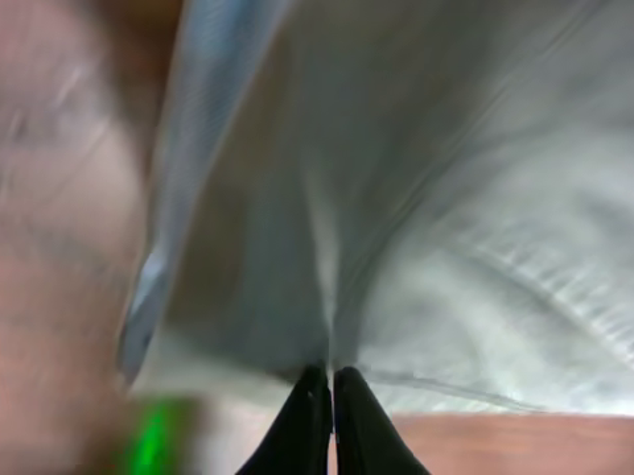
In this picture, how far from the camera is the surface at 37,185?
9 centimeters
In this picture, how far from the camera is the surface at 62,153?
8 centimeters
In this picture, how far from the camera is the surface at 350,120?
8 centimeters
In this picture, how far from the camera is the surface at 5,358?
12 centimeters
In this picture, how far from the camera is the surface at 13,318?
11 centimeters
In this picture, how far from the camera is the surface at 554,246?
11 centimeters
